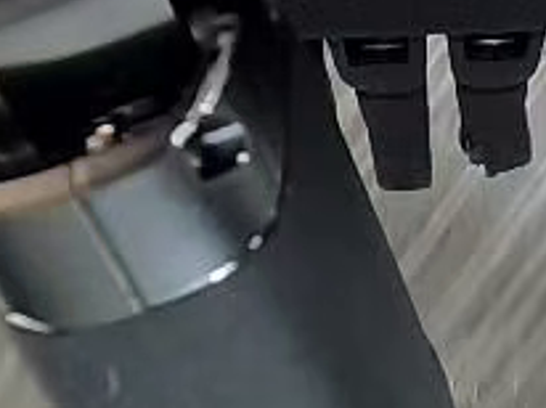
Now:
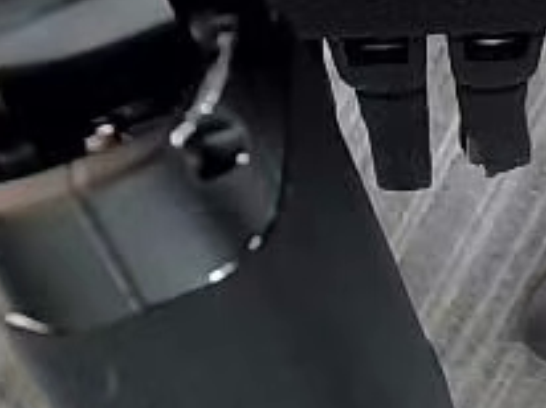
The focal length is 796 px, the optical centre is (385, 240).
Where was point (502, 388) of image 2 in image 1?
[538, 346]
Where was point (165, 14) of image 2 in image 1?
on the gripper
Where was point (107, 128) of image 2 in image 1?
on the gripper
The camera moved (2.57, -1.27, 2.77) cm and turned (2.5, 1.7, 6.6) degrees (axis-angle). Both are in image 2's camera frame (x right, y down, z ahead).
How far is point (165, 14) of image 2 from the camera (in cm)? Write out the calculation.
Match in image 1: it moves with the camera, so can't triangulate
Depth ~ 5.7 cm
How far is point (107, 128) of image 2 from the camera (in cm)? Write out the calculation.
Match in image 1: it moves with the camera, so can't triangulate
Depth ~ 6.1 cm
